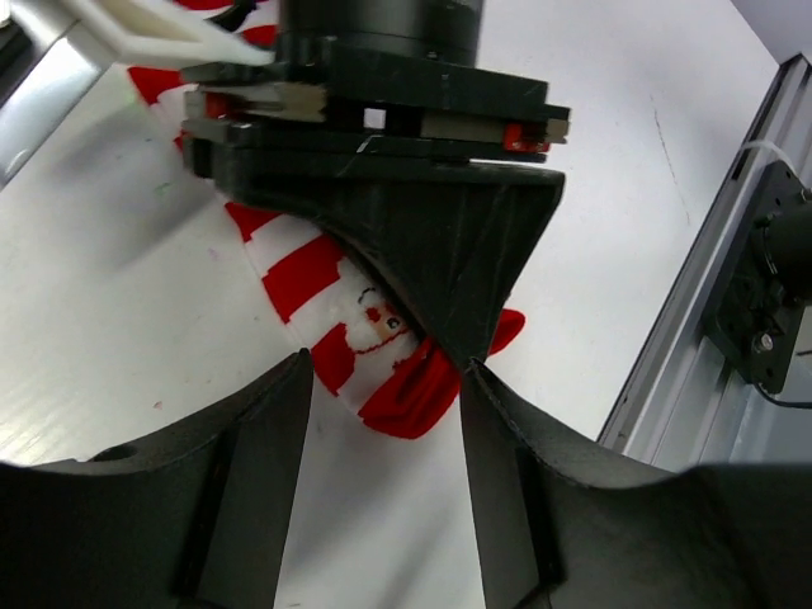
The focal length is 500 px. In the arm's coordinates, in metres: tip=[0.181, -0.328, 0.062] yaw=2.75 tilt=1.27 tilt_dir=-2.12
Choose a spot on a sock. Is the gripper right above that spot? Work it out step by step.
Sock: at (396, 379)
Going straight down, the gripper lands at: (332, 393)
Error right in the picture ≈ 0.022 m
Error up in the picture ≈ 0.005 m
Picture right, in the arm's axes = (cos(yaw), sin(yaw)) = (cos(2.75), sin(2.75)) = (-0.924, 0.382)
Picture up, in the arm's axes = (-sin(yaw), cos(yaw)) = (-0.382, -0.924)
Move = error right × picture right + error up × picture up = 0.022 × (-0.924, 0.382) + 0.005 × (-0.382, -0.924) = (-0.022, 0.004) m
Target = tip + move = (0.181, -0.328) + (-0.022, 0.004) = (0.159, -0.324) m
Distance to move = √((-0.022)² + 0.004²) = 0.022 m
Lined up (within 0.02 m)? 0.022 ≥ 0.02, so no
